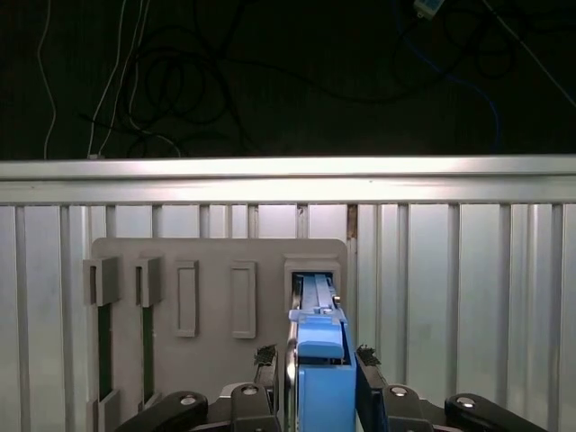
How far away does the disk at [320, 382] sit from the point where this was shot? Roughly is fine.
0.13 m
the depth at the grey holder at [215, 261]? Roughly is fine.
0.28 m
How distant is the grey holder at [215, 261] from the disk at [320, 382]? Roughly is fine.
0.17 m
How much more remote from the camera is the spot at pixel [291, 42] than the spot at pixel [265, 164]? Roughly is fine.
0.81 m
